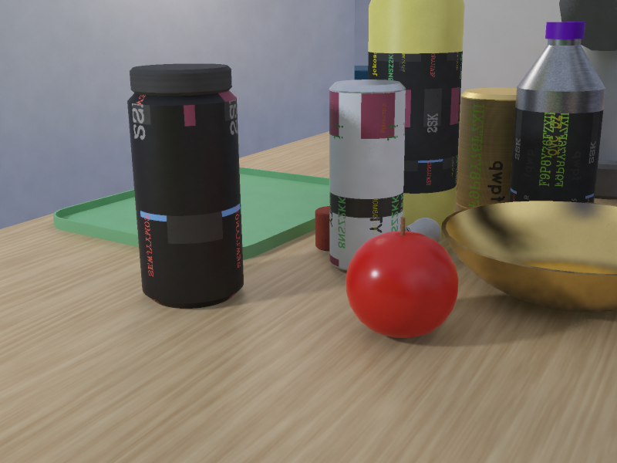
Please tell me the depth of the bottle located at (x=557, y=122) as seen from the camera.
1. 0.276 metres
2. 1.250 metres
3. 0.587 metres
4. 2.661 metres
3.
Which one is closer to the lens, the jar located at (x=187, y=183) or the point at (x=137, y=417), in this image?
1. the jar located at (x=187, y=183)
2. the point at (x=137, y=417)
2.
Can you tell if the point at (x=338, y=226) is closer to the camera than the point at (x=183, y=214)?
1. No
2. Yes
1.
Tell me the distance from the viewpoint to the can located at (x=365, y=163).
1. 0.121 metres
2. 1.016 metres
3. 0.246 metres
4. 0.500 metres
4.
Less than 0.7 metres between the lens and the point at (x=504, y=2)?
1. No
2. Yes
1.
Estimate depth: the point at (x=126, y=92).
1. 0.984 metres
2. 0.517 metres
3. 1.873 metres
4. 0.271 metres
1.
what's the real distance the jar located at (x=187, y=183) to the point at (x=126, y=92)
1. 2.503 metres
2. 5.163 metres
3. 1.213 metres
4. 0.588 metres
4.
If I'm looking through this camera, how far away is the point at (x=518, y=439)?
1. 0.323 metres
2. 0.191 metres
3. 0.545 metres
4. 0.921 metres
1.
